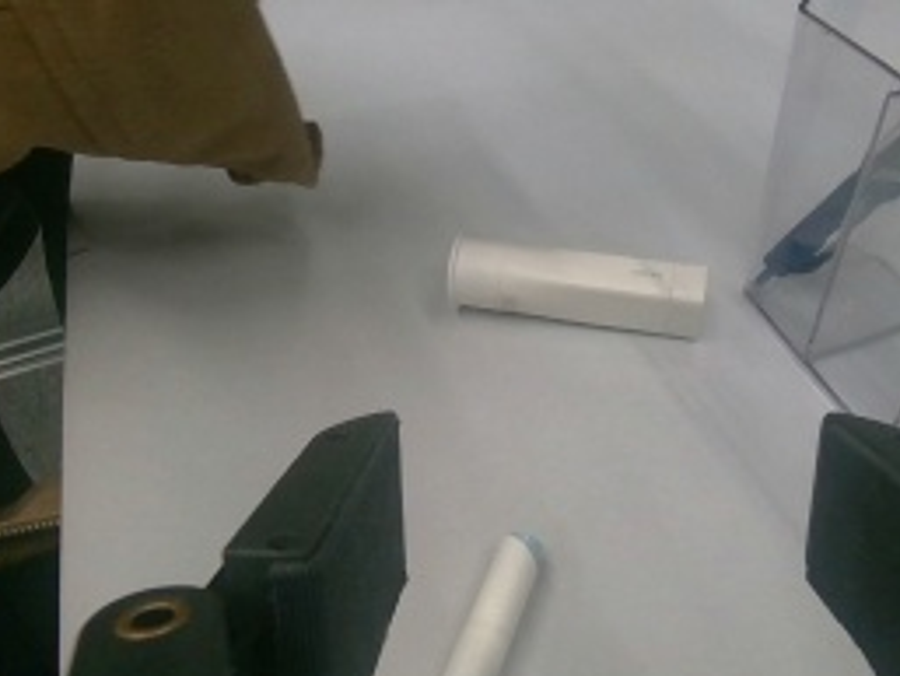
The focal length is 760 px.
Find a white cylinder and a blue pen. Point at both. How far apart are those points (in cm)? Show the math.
White cylinder: at (604, 288), depth ≈ 25.8 cm
Blue pen: at (800, 253), depth ≈ 23.8 cm
Offset across the image ≈ 6.0 cm
Depth offset = 25.8 − 23.8 = 2.0 cm
Straight-line distance = √(offset across the image² + depth offset²) = √(6.0² + 2.0²) = 6.3 cm
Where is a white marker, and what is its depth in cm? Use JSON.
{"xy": [471, 674], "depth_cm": 18.6}
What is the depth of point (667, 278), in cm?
25.9
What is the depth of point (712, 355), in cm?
26.4
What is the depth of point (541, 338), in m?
0.27
